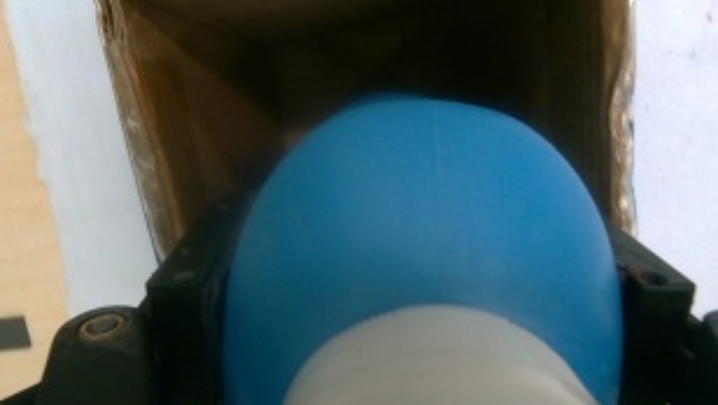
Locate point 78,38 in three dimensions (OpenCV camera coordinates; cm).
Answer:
(-14.8, -8.7, 26.0)

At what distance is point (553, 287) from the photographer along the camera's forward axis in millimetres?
71

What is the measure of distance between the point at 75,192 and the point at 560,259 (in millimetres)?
278

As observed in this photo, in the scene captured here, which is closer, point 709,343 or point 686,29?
point 709,343

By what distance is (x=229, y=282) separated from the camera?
7.9cm

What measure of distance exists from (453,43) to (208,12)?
0.469 ft

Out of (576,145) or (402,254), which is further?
(576,145)

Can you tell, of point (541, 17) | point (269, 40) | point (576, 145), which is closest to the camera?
point (576, 145)

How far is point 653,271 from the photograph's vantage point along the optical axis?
0.262ft

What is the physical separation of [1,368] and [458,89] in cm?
32.8

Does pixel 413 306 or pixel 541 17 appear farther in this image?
pixel 541 17

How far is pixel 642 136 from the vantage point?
260mm

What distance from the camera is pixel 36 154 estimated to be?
0.919ft

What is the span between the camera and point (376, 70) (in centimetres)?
25.2

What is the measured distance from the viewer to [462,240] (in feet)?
0.23

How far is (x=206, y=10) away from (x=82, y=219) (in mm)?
201

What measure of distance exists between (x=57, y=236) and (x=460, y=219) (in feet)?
0.96

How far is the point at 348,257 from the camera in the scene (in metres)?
0.07

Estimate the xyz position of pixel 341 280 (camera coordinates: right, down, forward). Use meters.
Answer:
(-0.002, 0.010, 0.068)

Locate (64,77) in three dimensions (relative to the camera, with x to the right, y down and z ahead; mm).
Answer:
(-158, -67, 265)

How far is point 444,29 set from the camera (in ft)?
0.81

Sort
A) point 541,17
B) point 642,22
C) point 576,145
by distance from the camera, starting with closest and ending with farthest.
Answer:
point 576,145 < point 541,17 < point 642,22

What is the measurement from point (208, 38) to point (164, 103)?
0.05 m
